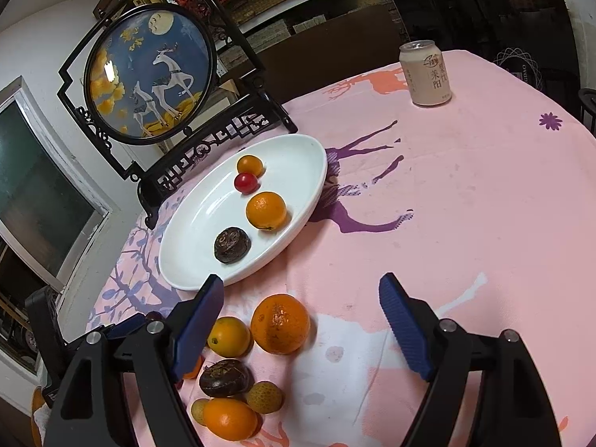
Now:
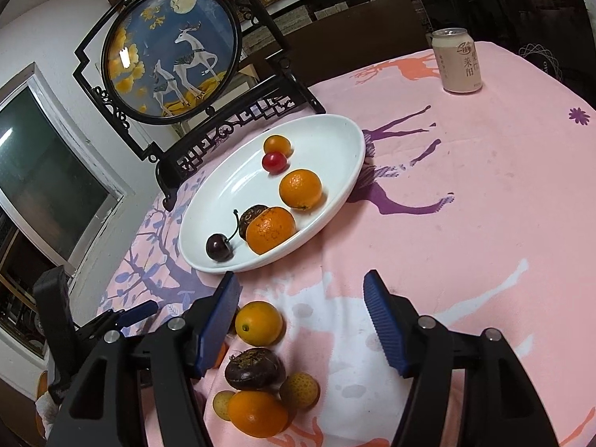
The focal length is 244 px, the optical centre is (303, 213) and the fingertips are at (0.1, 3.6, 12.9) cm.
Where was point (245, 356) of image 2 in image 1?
[216, 366]
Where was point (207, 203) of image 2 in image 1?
[184, 224]
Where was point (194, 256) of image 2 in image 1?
[173, 276]
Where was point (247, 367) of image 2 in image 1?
[217, 376]
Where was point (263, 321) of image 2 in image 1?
[231, 335]
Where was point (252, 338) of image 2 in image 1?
[221, 350]
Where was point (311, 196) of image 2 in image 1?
[275, 218]
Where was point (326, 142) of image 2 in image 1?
[294, 161]
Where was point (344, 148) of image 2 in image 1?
[309, 168]
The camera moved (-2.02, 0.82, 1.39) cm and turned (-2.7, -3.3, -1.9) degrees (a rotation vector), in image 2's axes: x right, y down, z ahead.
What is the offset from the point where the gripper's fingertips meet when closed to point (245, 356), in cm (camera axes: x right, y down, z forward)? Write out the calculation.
Match in image 1: (216, 366)
Lens distortion: too large to triangulate
Estimated depth ~ 14.3 cm
Right of the camera ~ -4.0 cm
Down from the camera ~ 9.8 cm
From the fingertips = (right, down, depth) - fingertips = (-4.0, 9.8, 14.3) - (0.1, 3.6, 12.9) = (-4.1, 6.2, 1.4) cm
Is that point where the fingertips would close? no
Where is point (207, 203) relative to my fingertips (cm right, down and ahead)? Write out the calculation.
Match in image 1: (184, 224)
Lens distortion: small
Without the rotation = (184, 224) rotated by (2.7, 3.3, 1.9) degrees = (201, 209)
Disparity in x = 201 - 207 = -6 px, too small to triangulate
Estimated depth ~ 34.3 cm
Right of the camera ~ -14.3 cm
Down from the camera ~ -1.4 cm
From the fingertips = (right, down, depth) - fingertips = (-14.3, -1.4, 34.3) - (0.1, 3.6, 12.9) = (-14.4, -5.0, 21.4) cm
Is that point where the fingertips would close? no
